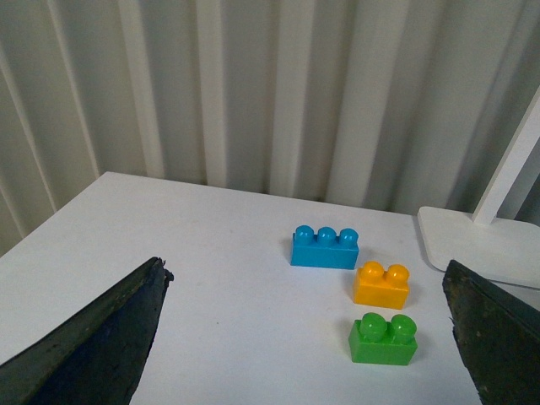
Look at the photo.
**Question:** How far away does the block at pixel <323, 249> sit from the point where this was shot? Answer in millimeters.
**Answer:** The block at pixel <323, 249> has a depth from the camera of 488mm.

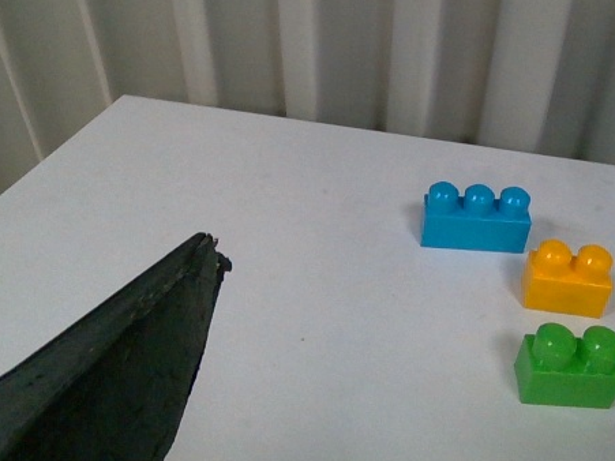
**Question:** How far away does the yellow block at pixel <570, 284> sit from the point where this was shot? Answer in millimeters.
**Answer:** The yellow block at pixel <570, 284> has a depth from the camera of 431mm.

